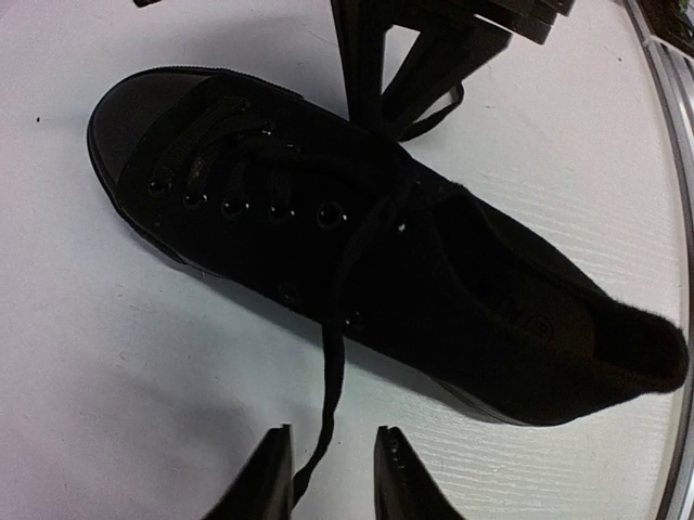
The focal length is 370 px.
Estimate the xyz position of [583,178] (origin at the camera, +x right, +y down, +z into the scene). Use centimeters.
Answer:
(13.5, -4.1, 16.9)

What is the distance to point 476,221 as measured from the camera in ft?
0.338

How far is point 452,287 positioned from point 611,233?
135 mm

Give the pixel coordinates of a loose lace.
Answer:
(331, 369)

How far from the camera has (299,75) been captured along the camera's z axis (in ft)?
0.625

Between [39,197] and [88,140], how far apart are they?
0.267ft

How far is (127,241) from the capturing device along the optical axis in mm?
161

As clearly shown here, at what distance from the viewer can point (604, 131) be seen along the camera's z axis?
179 millimetres

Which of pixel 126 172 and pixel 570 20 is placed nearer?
pixel 126 172

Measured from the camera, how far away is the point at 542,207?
0.163 meters

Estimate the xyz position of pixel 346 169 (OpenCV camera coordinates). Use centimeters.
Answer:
(0.3, -2.4, 10.4)

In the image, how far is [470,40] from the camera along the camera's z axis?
0.119 metres

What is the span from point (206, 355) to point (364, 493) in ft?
0.283

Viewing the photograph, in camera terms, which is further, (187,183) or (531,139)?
(531,139)

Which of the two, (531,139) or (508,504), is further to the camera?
(531,139)

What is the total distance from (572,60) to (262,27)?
214 mm

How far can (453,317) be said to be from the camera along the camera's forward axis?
0.091 m

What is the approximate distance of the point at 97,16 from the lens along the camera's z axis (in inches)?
9.04
